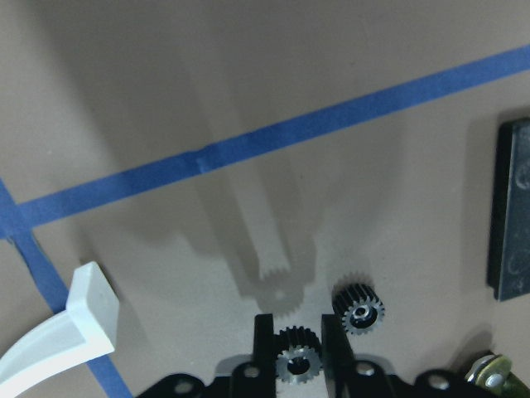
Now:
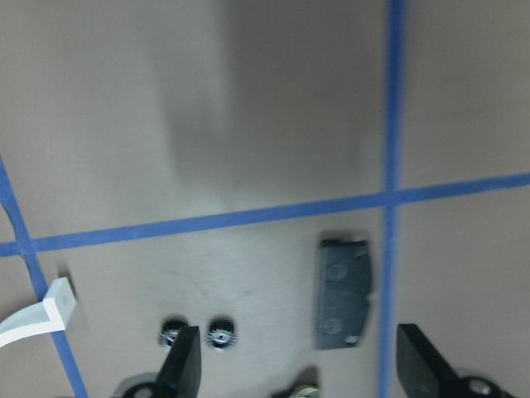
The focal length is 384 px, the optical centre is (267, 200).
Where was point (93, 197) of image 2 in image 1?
[119, 104]
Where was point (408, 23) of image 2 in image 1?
out of view
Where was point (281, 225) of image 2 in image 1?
[439, 108]
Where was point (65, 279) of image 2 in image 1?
[95, 264]
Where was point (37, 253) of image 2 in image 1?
[35, 228]
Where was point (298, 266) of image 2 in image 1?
[464, 176]
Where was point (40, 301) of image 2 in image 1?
[61, 310]
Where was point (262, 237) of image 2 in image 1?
[409, 134]
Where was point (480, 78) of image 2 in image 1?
out of view
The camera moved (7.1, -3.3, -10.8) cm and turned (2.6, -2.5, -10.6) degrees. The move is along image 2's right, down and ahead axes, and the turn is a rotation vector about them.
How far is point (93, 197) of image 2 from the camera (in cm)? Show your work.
Same point in image 1: (119, 104)
Lens distortion: small
With the camera's turn undone = (119, 104) rotated by (-2.6, 2.5, 10.6) degrees = (157, 100)
Shift in y = 100 - 197 = -97 px
Pixels from centre = 100 - 200 = -100 px
Depth = (focal length · move down - pixels from centre · move ahead) / shift = (384 · (-3.3) - (-100) · (-10.8)) / (-97) = (-1267.2 - 1080) / (-97) = -2347.2 / (-97) = 24.2 cm
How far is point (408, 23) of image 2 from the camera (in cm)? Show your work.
Same point in image 1: out of view, so can't triangulate
Depth by eye ≈ 21.9 cm
